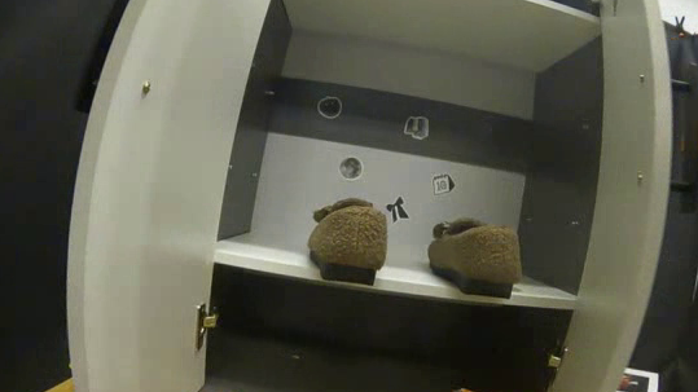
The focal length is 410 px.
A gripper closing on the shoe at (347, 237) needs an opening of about 83mm.
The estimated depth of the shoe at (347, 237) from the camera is 409mm.
